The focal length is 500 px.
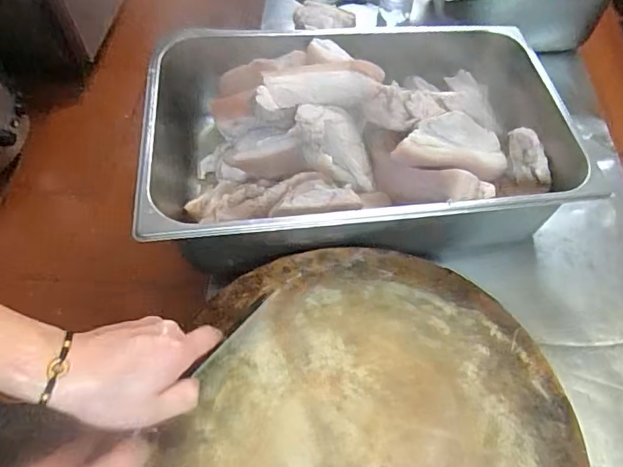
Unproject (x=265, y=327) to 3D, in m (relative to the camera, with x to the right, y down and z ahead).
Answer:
(-0.045, 0.096, 0.531)

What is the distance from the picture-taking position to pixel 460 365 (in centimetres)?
51.2

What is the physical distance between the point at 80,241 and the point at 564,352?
1.57 m

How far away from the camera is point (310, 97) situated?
0.58m

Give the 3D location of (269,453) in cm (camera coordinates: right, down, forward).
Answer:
(-3.5, 19.5, 46.9)

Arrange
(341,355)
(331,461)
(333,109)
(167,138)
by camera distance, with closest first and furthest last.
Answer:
(331,461) → (341,355) → (333,109) → (167,138)

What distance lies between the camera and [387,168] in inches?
23.56

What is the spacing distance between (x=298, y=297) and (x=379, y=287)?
0.09 metres

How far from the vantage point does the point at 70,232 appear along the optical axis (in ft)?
5.68

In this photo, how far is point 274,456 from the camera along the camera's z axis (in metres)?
0.47

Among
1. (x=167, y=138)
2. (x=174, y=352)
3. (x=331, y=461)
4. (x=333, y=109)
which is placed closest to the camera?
(x=174, y=352)

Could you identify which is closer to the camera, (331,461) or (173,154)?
(331,461)

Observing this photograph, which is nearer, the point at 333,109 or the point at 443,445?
the point at 443,445

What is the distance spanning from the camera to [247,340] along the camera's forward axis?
20.64 inches

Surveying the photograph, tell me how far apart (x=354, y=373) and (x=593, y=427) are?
28.2 cm

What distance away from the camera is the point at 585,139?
30.58 inches

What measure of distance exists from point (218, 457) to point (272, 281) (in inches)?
6.87

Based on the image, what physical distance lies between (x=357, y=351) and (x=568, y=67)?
27.79 inches

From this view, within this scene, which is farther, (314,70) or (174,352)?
(314,70)

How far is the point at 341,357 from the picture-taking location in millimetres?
517

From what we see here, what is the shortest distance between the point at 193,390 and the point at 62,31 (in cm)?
189.4

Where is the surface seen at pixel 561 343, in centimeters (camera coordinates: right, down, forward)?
(31.1, 13.5, 60.5)

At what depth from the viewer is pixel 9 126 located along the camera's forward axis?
168.0 centimetres
